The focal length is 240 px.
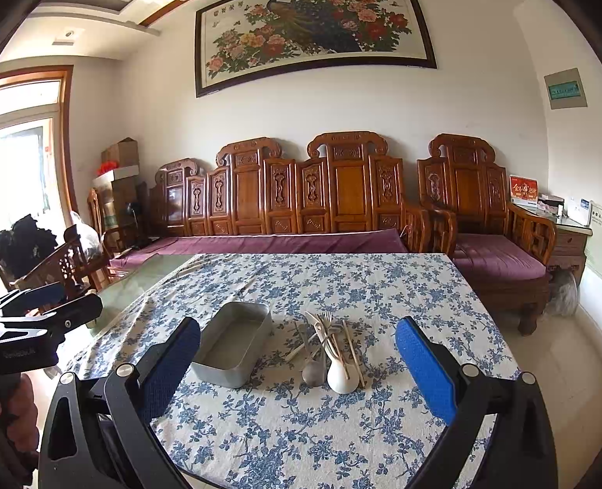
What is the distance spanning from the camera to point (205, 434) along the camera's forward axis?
0.267 meters

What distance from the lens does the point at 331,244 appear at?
4.265ft

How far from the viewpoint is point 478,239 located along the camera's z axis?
1.132 metres

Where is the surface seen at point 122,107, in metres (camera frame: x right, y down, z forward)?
(-1.910, -1.503, 1.718)

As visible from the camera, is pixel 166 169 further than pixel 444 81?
Yes

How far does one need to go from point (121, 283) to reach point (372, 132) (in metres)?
1.614

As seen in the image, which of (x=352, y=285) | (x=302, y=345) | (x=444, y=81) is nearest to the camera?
(x=302, y=345)

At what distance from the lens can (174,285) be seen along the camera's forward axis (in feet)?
2.515

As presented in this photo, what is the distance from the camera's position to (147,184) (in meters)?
1.926

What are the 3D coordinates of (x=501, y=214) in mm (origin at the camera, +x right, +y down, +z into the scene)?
(1352, -218, 1191)

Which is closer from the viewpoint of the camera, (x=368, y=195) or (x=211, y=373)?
(x=211, y=373)

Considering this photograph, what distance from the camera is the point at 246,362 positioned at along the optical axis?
15.17 inches

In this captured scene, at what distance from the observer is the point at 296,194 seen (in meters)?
1.557

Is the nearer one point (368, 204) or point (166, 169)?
point (368, 204)

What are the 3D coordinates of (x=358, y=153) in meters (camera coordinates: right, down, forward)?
(0.366, -0.580, 1.426)

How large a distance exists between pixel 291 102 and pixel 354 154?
575 mm

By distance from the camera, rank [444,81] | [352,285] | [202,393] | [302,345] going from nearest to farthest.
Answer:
1. [202,393]
2. [302,345]
3. [352,285]
4. [444,81]

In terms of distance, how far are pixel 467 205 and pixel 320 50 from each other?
1438 millimetres

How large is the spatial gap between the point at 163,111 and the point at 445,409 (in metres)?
2.416

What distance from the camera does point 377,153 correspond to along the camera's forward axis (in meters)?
1.387

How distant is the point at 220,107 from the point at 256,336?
69.25 inches

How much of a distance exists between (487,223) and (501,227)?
0.436ft

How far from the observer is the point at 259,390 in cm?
36.3
